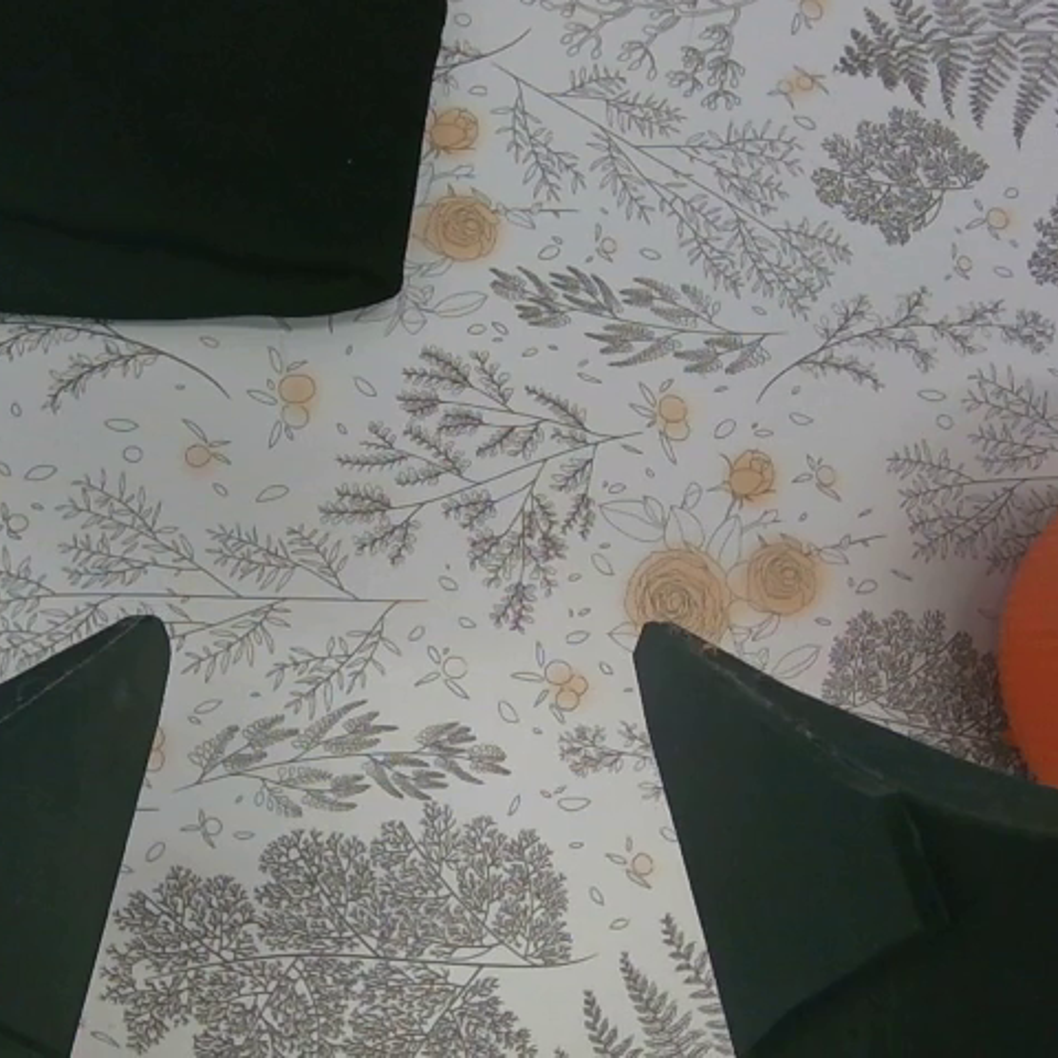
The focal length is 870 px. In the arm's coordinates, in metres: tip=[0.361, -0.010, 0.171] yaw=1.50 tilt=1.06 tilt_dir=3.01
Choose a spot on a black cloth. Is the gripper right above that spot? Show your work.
Black cloth: at (153, 159)
Spot straight below the gripper: (354, 666)
Error right in the picture ≈ -0.074 m
Error up in the picture ≈ 0.172 m
Picture right, in the arm's axes = (cos(yaw), sin(yaw)) = (cos(1.50), sin(1.50)) = (0.071, 0.997)
Picture up, in the arm's axes = (-sin(yaw), cos(yaw)) = (-0.997, 0.071)
Move = error right × picture right + error up × picture up = -0.074 × (0.071, 0.997) + 0.172 × (-0.997, 0.071) = (-0.177, -0.062) m
Target = tip + move = (0.361, -0.010) + (-0.177, -0.062) = (0.184, -0.072) m
Distance to move = √((-0.177)² + (-0.062)²) = 0.188 m
Lined up (within 0.02 m)? 0.188 ≥ 0.02, so no
